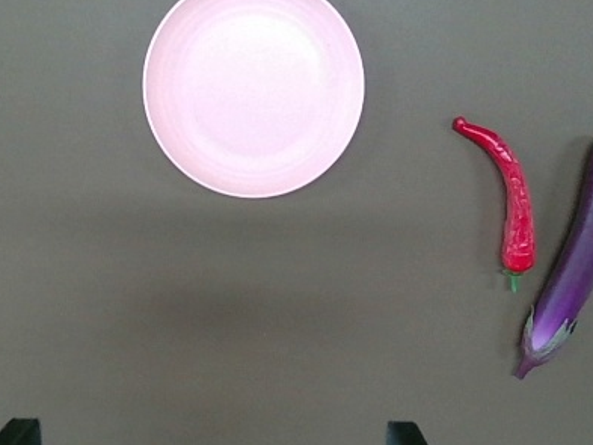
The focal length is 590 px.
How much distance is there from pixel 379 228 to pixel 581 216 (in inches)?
7.35

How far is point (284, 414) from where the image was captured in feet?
2.01

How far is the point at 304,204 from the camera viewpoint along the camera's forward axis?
0.57 metres

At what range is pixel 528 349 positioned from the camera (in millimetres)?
592

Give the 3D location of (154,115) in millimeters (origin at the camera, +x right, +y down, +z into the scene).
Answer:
(-128, -96, 517)

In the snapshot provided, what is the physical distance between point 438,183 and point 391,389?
0.22 m

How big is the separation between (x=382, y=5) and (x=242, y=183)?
0.675ft

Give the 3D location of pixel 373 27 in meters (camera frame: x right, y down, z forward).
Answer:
(0.069, -0.178, 0.537)

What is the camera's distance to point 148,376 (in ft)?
1.96

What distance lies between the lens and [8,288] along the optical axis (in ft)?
1.86

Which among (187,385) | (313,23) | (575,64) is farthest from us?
(187,385)

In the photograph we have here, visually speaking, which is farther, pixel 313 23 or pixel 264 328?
pixel 264 328

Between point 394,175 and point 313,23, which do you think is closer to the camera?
point 313,23

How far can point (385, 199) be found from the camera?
0.57m

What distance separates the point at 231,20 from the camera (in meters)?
0.52

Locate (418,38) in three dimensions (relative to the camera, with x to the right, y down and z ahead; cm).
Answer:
(11.1, -16.9, 54.2)

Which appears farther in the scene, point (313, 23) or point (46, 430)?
point (46, 430)

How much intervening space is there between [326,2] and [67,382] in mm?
453

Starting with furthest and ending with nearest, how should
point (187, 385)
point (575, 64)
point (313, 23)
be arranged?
point (187, 385) → point (575, 64) → point (313, 23)

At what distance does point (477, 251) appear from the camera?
58.9cm

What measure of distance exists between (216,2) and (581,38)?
0.34 meters

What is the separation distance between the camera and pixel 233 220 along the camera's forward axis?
0.57 meters

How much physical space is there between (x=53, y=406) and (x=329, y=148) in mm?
391
